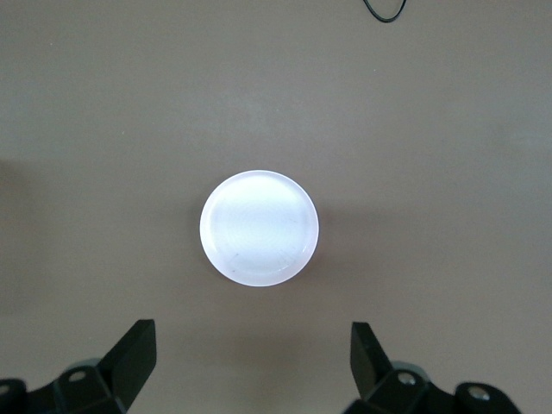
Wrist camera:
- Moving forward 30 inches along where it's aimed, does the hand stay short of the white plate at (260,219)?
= Nope.
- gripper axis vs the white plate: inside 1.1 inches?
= Yep.
